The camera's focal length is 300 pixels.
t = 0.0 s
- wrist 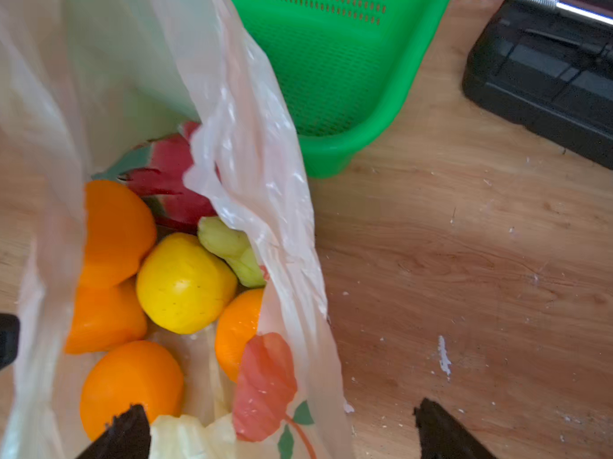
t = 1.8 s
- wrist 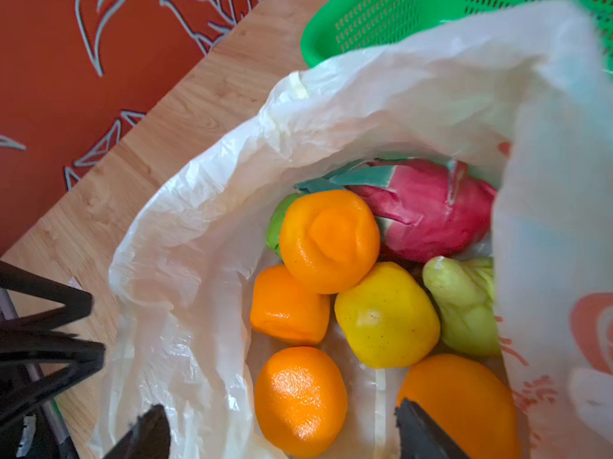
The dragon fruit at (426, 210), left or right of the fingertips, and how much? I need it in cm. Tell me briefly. Roughly 11.0 centimeters to the right for the dragon fruit at (426, 210).
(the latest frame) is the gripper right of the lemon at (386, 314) no
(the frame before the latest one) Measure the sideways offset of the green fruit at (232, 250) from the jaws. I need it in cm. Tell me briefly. 3.7 centimeters to the left.
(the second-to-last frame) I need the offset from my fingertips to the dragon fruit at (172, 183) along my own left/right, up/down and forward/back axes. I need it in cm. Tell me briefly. Shift 8.8 centimeters to the left, 2.2 centimeters up and 17.8 centimeters forward.
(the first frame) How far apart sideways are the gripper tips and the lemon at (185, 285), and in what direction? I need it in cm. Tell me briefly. About 7.0 centimeters to the left, I think.
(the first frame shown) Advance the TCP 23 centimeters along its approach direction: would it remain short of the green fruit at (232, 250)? no
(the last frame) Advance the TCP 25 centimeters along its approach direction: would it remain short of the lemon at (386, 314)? no
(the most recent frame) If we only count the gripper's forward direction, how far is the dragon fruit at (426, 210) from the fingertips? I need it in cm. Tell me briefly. The dragon fruit at (426, 210) is 15.1 centimeters ahead.
